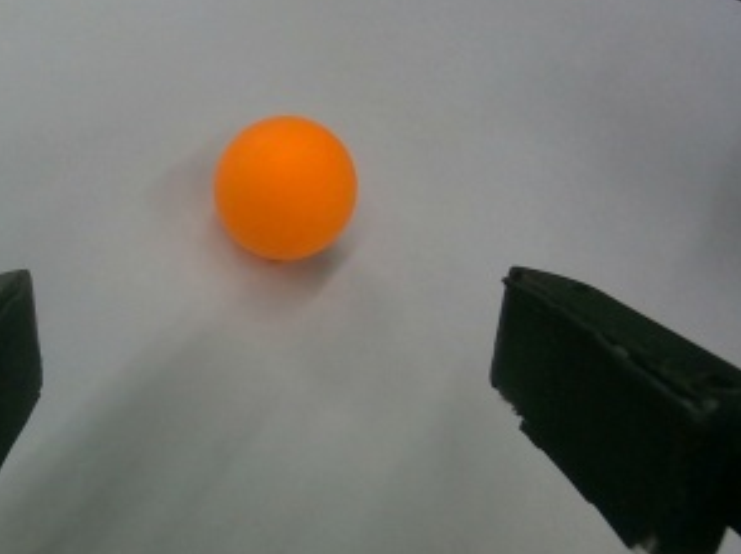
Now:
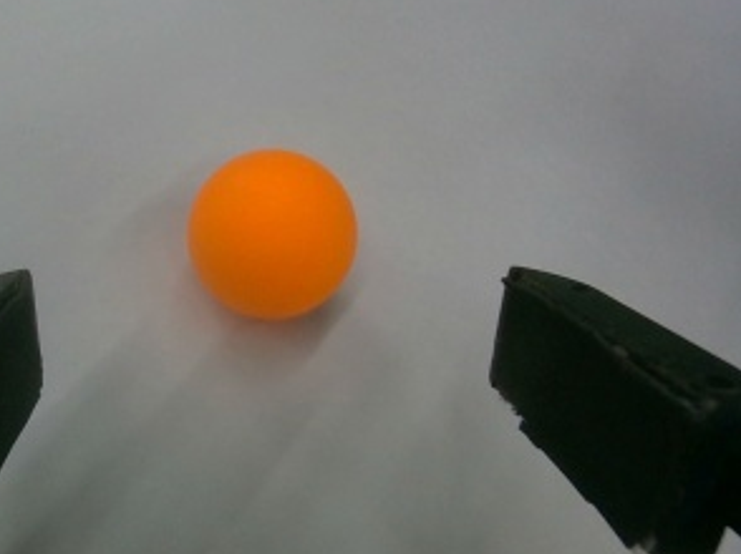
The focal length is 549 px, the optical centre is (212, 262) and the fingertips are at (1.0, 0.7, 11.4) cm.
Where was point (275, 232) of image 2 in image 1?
[289, 184]
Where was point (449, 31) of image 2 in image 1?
[445, 29]
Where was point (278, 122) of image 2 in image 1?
[288, 104]
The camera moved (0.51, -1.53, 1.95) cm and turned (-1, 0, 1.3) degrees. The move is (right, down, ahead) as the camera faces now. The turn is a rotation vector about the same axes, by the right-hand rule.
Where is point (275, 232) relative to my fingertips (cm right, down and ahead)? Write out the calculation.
Match in image 1: (289, 184)
Lens distortion: small
Without the rotation = (289, 184) rotated by (1, 0, -1.3) degrees = (287, 172)
Parallax in y = 172 - 232 = -60 px
Pixels from centre = 172 - 262 = -90 px
Depth = (focal length × move down - pixels from centre × move ahead) / parallax = (549 × (-1.53) - (-90) × 1.95) / (-60) = (-839.97 - (-175.5)) / (-60) = -664.47 / (-60) = 11.1 cm
Right of the camera = (x - centre x) × depth / focal length = (275 - 212) × 11.1 / 549 = 1.3 cm
Down from the camera = (y - centre y) × depth / focal length = (232 - 262) × 11.1 / 549 = -0.6 cm
Offset = (right, down, depth) - fingertips = (1.3, -0.6, 11.1) - (1.0, 0.7, 11.4) = (0.3, -1.3, -0.3) cm
Between the fingers? maybe
